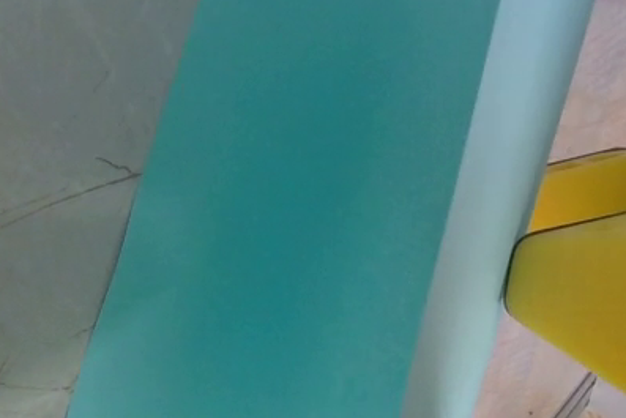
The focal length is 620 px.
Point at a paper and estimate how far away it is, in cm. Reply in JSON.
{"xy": [328, 197], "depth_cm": 9.7}
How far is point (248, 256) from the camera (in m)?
0.10
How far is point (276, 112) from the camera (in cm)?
10.1
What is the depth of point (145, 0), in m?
0.10
